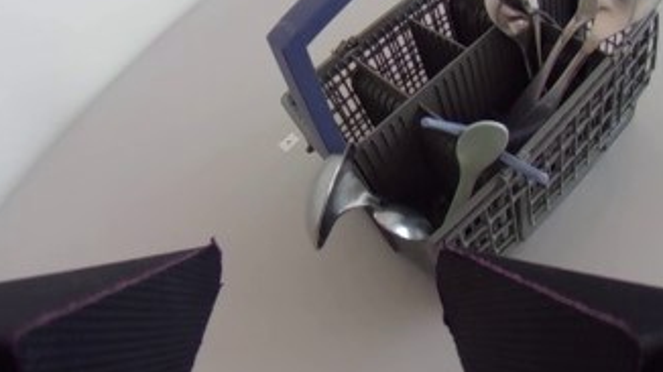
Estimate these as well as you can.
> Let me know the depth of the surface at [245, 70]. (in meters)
0.536 meters
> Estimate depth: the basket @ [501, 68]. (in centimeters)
27.9 centimeters
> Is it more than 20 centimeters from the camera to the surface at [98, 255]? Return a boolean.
True
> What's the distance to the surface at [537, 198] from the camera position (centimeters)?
26.8 centimeters
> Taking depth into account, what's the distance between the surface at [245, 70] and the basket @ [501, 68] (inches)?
13.4 inches
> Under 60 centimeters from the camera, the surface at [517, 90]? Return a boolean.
True
